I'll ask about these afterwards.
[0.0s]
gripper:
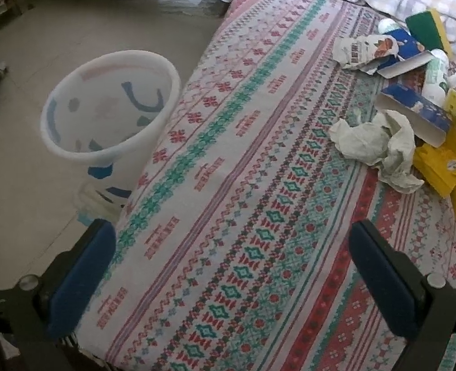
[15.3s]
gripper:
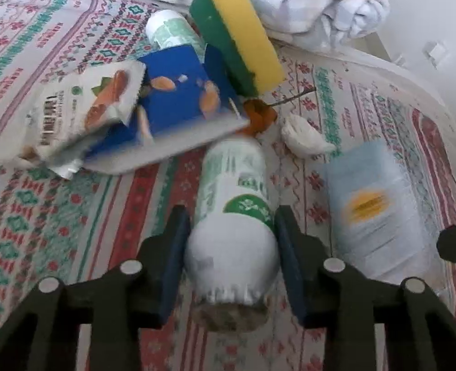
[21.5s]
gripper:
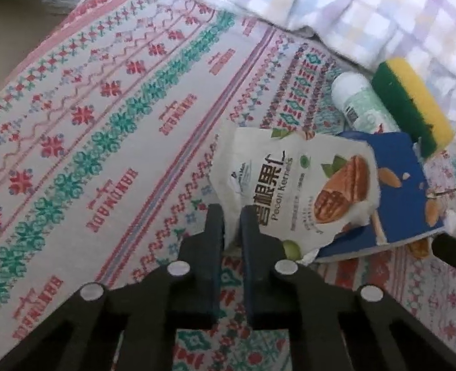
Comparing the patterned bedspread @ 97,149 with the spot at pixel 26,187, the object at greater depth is the patterned bedspread @ 97,149.
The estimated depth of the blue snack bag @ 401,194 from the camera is 6 inches.
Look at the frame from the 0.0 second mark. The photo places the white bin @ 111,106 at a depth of 16 inches.
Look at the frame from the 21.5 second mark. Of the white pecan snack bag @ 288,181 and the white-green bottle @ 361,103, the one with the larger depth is the white-green bottle.
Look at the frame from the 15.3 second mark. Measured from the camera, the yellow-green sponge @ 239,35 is 6 inches away.
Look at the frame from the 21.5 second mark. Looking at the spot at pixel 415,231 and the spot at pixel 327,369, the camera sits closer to the spot at pixel 327,369.
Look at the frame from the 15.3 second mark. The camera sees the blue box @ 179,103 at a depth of 6 inches.
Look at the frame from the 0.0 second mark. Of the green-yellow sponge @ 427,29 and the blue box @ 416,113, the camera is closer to the blue box.
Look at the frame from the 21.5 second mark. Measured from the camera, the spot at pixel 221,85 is 8 inches away.
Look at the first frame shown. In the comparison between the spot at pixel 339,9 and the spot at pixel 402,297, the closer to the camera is the spot at pixel 402,297.
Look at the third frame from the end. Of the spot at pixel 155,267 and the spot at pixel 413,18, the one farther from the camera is the spot at pixel 413,18.
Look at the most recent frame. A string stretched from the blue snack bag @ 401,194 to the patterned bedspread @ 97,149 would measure 7 inches.
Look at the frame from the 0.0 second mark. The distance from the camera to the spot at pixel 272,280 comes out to 8 inches.
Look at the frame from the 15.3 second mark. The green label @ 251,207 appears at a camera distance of 4 inches.
